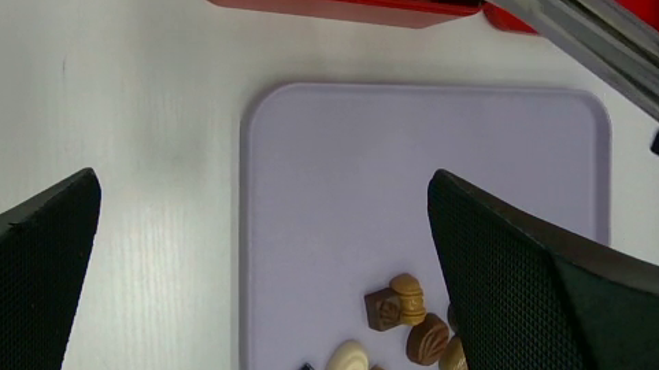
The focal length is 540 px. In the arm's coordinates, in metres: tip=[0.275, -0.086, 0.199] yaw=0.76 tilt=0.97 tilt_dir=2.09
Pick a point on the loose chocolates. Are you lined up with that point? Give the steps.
Loose chocolates: at (408, 302)
Going straight down, the gripper lands at: (164, 165)
Error right in the image ≈ 0.163 m
Error up in the image ≈ -0.094 m
Image right, in the arm's axes = (cos(yaw), sin(yaw)) = (cos(0.76), sin(0.76)) = (0.725, 0.689)
Image up, in the arm's axes = (-sin(yaw), cos(yaw)) = (-0.689, 0.725)
Move = error right × image right + error up × image up = 0.163 × (0.725, 0.689) + (-0.094) × (-0.689, 0.725) = (0.183, 0.044) m
New position = tip + move = (0.275, -0.086) + (0.183, 0.044) = (0.458, -0.042) m
Length of the move = √(0.183² + 0.044²) = 0.188 m
Lined up (within 0.02 m)? 0.188 ≥ 0.02, so no
